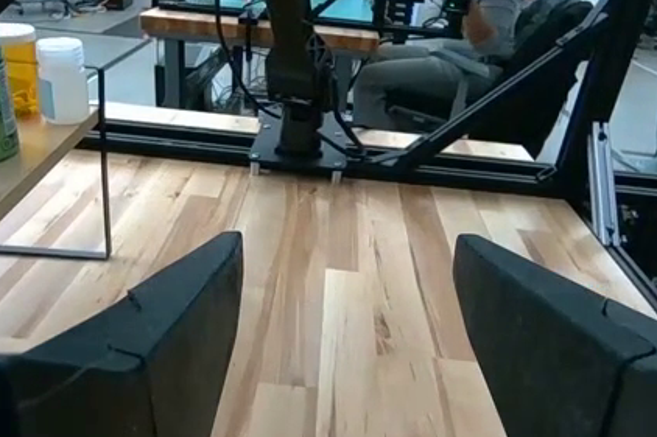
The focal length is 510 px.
Prompt: Which side of the green bottle @ [0, 134] is its near side to the gripper, right or left, as the camera sees it?
Response: Right.

Prompt: If this photo were flipped top to bottom, which half would the green bottle @ [0, 134] appear in, right or left?
Response: Left.

